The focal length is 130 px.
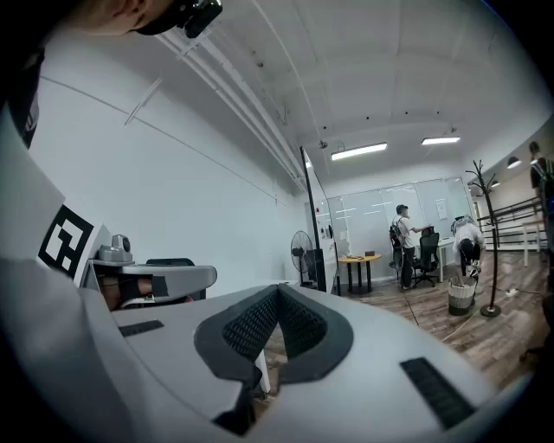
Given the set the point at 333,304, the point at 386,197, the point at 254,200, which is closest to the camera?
the point at 333,304

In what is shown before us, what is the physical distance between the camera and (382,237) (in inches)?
113.23

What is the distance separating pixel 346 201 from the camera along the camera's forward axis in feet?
11.32

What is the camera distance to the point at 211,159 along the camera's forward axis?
1.36m

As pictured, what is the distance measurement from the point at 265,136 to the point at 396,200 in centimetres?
364.4

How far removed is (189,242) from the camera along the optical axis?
1003mm

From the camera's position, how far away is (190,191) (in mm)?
1079

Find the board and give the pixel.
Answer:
[318,218]

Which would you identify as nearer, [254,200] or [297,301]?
[297,301]

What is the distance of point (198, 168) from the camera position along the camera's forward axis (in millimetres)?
1189

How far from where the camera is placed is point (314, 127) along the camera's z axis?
272.6 cm

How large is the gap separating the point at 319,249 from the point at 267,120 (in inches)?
70.95

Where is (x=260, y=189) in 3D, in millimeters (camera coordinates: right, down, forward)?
(-316, -546, 2285)

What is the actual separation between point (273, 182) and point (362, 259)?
253.5cm

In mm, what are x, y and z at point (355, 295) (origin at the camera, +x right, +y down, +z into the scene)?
(1639, 1608, 2330)

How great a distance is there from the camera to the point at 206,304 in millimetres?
66

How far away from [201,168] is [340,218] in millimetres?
3444

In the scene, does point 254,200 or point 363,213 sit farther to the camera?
point 363,213
